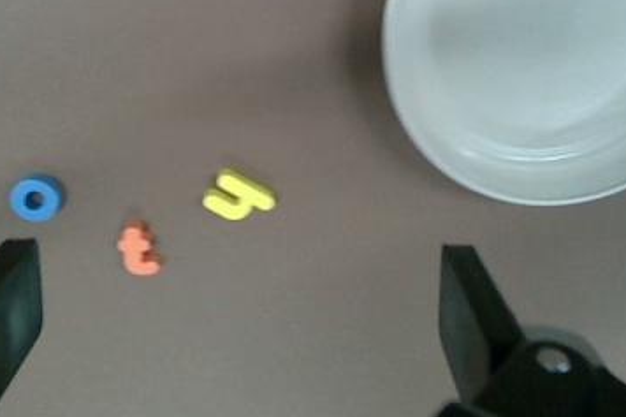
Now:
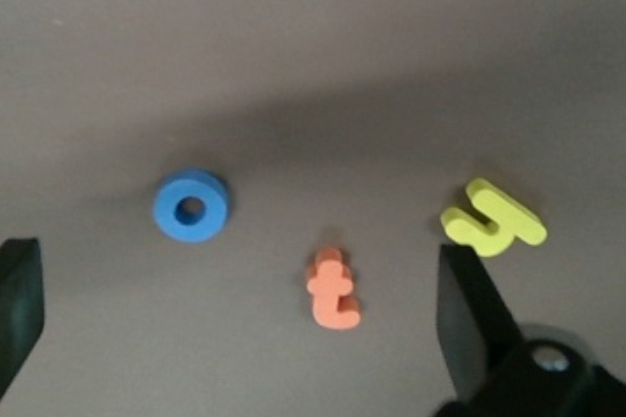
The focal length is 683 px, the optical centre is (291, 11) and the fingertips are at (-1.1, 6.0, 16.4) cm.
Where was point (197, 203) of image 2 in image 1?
[39, 195]
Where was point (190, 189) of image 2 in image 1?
[34, 186]
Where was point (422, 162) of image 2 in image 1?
[189, 159]
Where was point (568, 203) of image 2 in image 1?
[286, 179]
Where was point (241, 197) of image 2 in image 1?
[70, 190]
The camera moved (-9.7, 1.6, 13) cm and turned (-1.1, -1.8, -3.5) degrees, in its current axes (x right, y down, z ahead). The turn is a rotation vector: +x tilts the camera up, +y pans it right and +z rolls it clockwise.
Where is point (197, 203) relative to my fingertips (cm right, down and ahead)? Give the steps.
Same point in image 1: (39, 195)
Lens distortion: small
Corrected for the turn = (39, 195) rotated by (1.1, 1.8, 3.5) degrees = (54, 164)
Shift in x = 54 - 197 = -143 px
Pixels from centre = 54 - 291 = -237 px
Depth = (focal length · move right - pixels from centre · move ahead) / shift = (683 · (-9.7) - (-237) · 13) / (-143) = (-6625.1 - (-3081)) / (-143) = -3544.1 / (-143) = 24.8 cm
Right of the camera = (x - centre x) · depth / focal length = (197 - 291) · 24.8 / 683 = -3.4 cm
Down from the camera = (y - centre y) · depth / focal length = (203 - 11) · 24.8 / 683 = 7.0 cm
From the fingertips = (right, down, depth) - fingertips = (-3.4, 7.0, 24.8) - (-1.1, 6.0, 16.4) = (-2.3, 1.0, 8.4) cm
Would closing now pinch that exact spot? no
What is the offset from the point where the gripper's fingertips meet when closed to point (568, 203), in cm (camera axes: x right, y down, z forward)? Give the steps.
Same point in image 1: (286, 179)
Lens distortion: small
Corrected for the turn = (286, 179) rotated by (1.1, 1.8, 3.5) degrees = (298, 165)
Shift in x = 298 - 568 = -270 px
Pixels from centre = 298 - 291 = 7 px
Depth = (focal length · move right - pixels from centre · move ahead) / shift = (683 · (-9.7) - 7 · 13) / (-270) = (-6625.1 - 91) / (-270) = -6716.1 / (-270) = 24.9 cm
Right of the camera = (x - centre x) · depth / focal length = (568 - 291) · 24.9 / 683 = 10.1 cm
Down from the camera = (y - centre y) · depth / focal length = (203 - 11) · 24.9 / 683 = 7.0 cm
From the fingertips = (right, down, depth) - fingertips = (10.1, 7.0, 24.9) - (-1.1, 6.0, 16.4) = (11.2, 1.0, 8.5) cm
Would closing now pinch that exact spot? no
